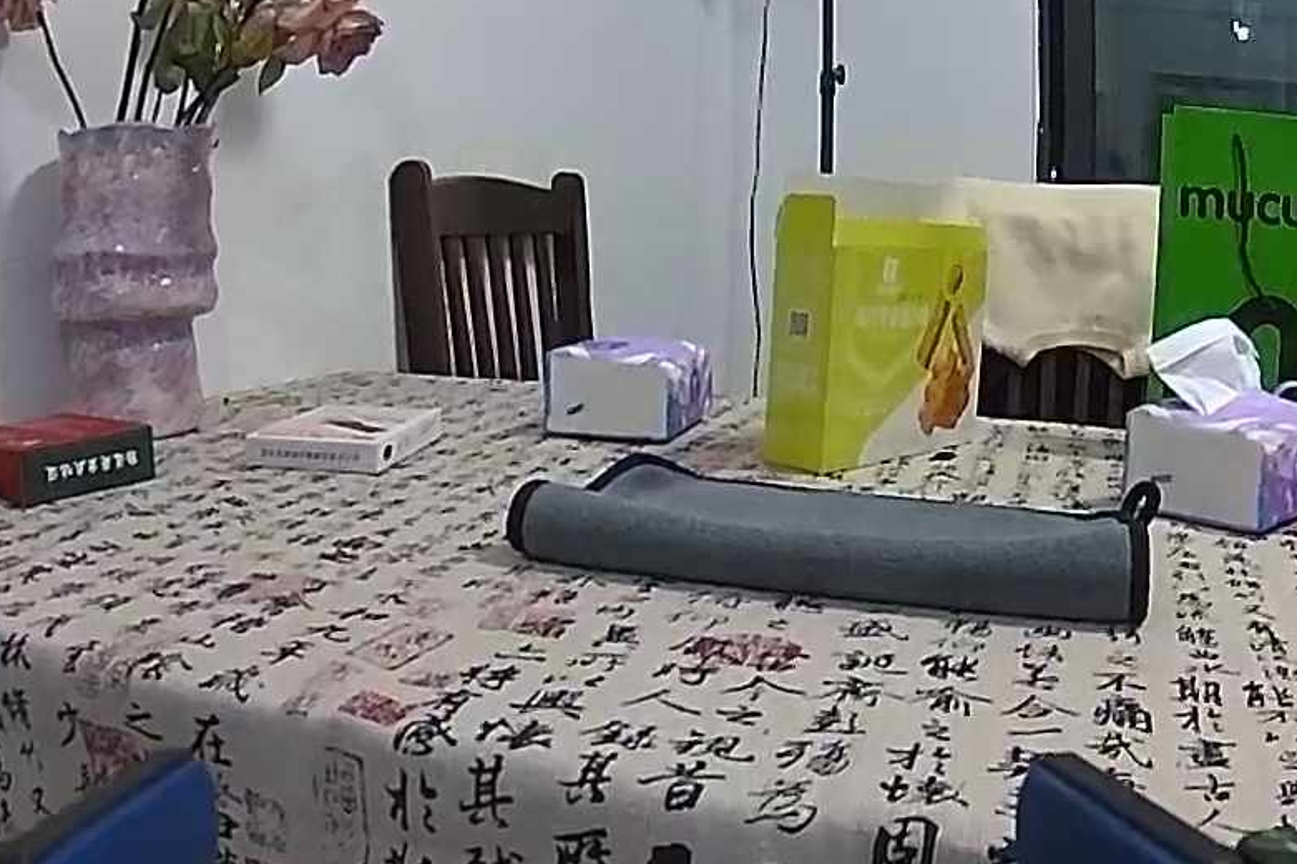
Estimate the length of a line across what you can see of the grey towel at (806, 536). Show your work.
Physical span ≈ 28.8 cm
Opposite edges: (509, 521), (1147, 555)
Span in pixels = sqrt((1147 - 509)^2 + (555 - 521)^2) = 639 px
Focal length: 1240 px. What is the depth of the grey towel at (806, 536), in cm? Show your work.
Depth = focal length * physical span / span in pixels = 1240 * 28.8 / 639 = 55.9 cm
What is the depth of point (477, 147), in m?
1.513
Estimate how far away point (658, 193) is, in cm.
201.5
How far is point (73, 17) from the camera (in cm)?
89.3
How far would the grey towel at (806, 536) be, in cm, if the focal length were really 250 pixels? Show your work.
Depth = focal length * physical span / span in pixels = 250 * 28.8 / 639 = 11.3 cm
